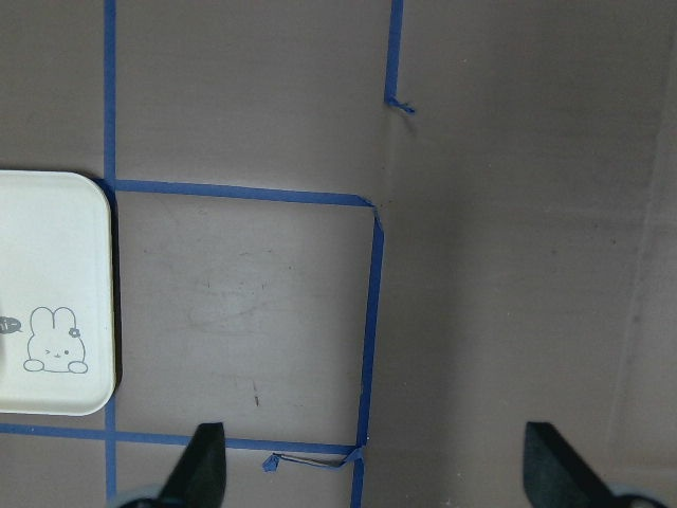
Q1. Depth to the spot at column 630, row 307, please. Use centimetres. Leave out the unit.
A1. 45.0

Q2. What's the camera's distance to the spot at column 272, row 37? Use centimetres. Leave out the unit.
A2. 41.2

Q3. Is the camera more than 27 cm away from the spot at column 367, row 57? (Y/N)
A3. Y.

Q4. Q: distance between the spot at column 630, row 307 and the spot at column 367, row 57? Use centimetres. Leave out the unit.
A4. 32.7

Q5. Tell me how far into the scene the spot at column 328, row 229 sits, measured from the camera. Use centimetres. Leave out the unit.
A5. 43.7

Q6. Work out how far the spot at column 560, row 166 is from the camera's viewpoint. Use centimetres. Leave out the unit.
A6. 43.0

